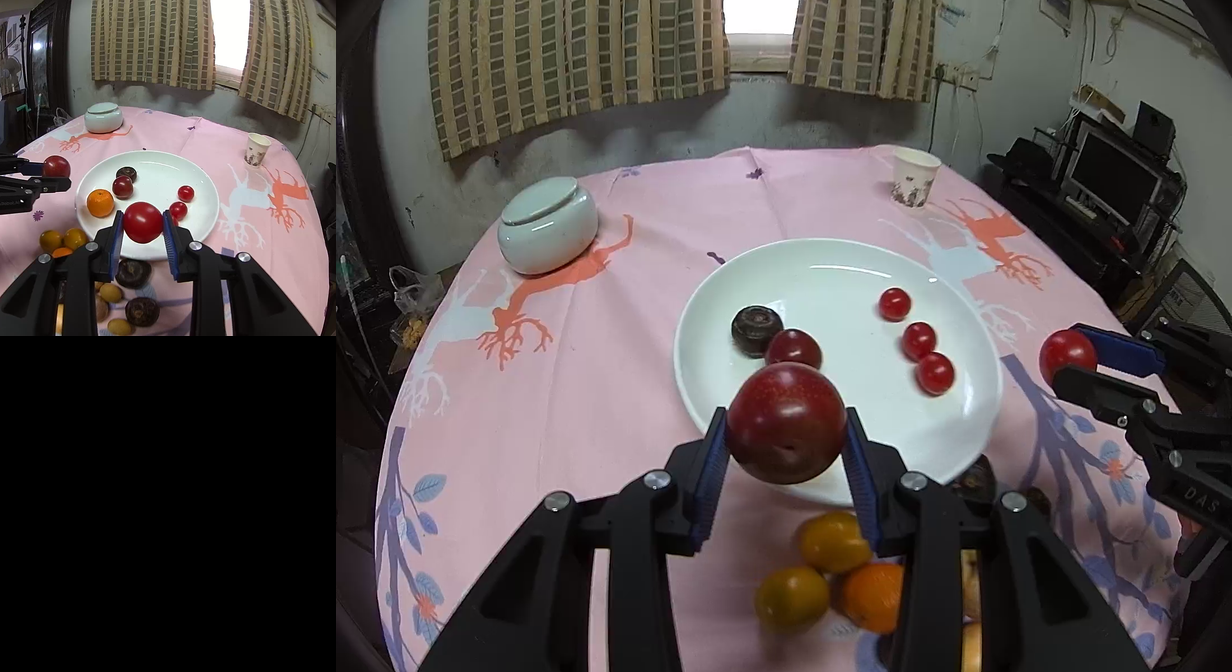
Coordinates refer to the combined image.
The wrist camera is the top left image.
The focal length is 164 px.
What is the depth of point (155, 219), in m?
0.110
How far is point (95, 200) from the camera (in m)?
0.253
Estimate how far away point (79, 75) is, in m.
1.221
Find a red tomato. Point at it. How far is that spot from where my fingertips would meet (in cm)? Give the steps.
Where the fingertips would meet: at (145, 218), depth ≈ 12.9 cm
Red tomato: at (143, 221), depth ≈ 10.8 cm
Ahead = object depth - fingertip depth = 10.8 - 12.9 = -2.1 cm
Right of the fingertips ≈ -0.2 cm
Down from the fingertips ≈ -0.4 cm
Distance = √(ahead² + right² + down²) = √((-2.1)² + (-0.2)² + (-0.4)²) = 2.1 cm
